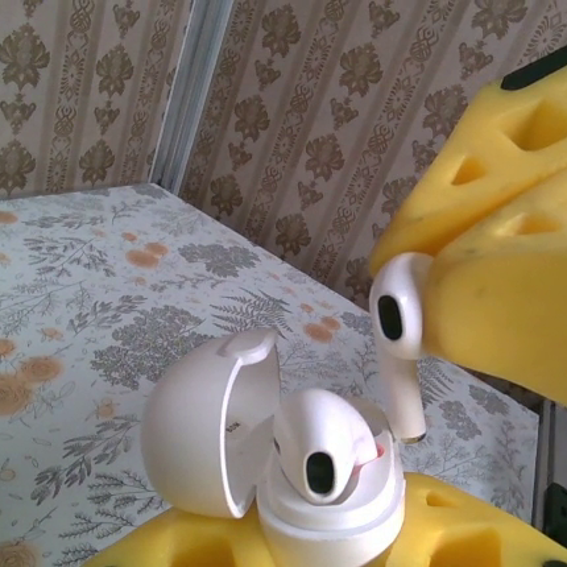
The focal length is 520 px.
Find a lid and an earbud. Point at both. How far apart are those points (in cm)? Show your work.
Lid: at (206, 429), depth ≈ 6.4 cm
Earbud: at (397, 313), depth ≈ 7.2 cm
Gap across the image ≈ 2.9 cm
Depth gap = 7.2 − 6.4 = 0.8 cm
Distance = √(gap across the image² + depth gap²) = √(2.9² + 0.8²) = 3.0 cm
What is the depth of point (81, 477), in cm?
35.9
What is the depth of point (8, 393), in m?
0.393
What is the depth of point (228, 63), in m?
0.816
